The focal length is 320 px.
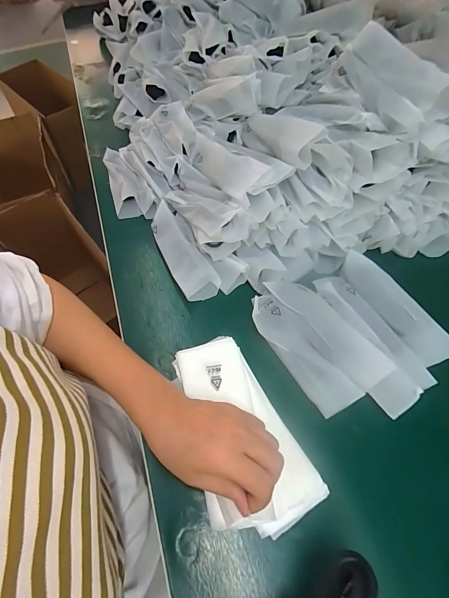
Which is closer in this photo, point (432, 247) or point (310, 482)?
point (310, 482)

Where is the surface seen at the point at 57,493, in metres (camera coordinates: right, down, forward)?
(-0.103, 0.117, 0.188)

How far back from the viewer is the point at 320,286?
0.419m

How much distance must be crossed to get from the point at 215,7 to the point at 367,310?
657 mm

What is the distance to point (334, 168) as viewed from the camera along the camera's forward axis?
0.372 m

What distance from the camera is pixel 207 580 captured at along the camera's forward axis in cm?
28.9

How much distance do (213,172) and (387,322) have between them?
11.66 inches

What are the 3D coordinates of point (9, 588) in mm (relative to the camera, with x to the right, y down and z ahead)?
(-109, 145, 156)

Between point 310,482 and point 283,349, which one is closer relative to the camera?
point 310,482

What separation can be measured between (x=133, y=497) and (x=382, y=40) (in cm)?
57.6

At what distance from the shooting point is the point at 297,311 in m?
0.393

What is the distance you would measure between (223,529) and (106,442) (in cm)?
14.2

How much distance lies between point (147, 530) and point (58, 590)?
0.610 ft

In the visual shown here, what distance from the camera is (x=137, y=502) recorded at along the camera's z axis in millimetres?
336

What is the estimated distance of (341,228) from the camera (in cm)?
42.2

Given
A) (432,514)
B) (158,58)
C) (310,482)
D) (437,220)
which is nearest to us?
(310,482)

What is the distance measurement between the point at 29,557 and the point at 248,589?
0.204 meters

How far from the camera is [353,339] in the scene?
0.364m

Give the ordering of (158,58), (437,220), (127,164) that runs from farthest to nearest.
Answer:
(158,58) → (127,164) → (437,220)

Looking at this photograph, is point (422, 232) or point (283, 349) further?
point (422, 232)

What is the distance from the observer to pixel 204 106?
1.589 feet

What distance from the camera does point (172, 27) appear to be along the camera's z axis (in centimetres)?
63.6

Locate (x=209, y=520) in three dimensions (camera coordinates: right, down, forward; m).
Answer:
(-0.017, 0.200, 0.302)
